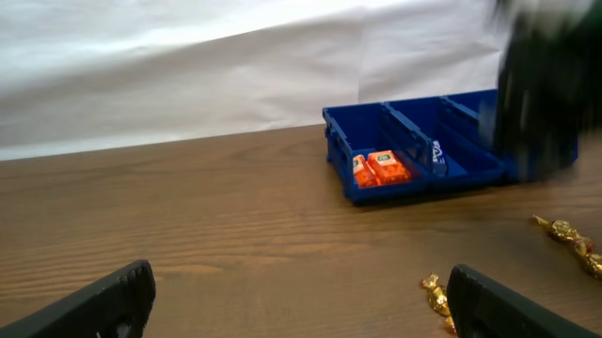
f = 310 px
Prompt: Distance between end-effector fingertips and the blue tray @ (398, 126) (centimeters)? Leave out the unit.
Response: 37.2

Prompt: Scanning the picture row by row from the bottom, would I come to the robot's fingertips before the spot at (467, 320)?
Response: No

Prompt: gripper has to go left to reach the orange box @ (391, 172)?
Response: No

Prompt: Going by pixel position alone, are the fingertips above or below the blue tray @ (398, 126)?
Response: Below

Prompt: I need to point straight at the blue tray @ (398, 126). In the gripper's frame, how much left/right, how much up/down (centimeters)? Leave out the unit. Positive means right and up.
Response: 12.3, -6.2

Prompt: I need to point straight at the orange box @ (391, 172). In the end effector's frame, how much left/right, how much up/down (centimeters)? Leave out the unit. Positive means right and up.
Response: 10.8, -10.7

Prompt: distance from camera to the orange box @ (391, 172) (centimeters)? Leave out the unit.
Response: 39.8

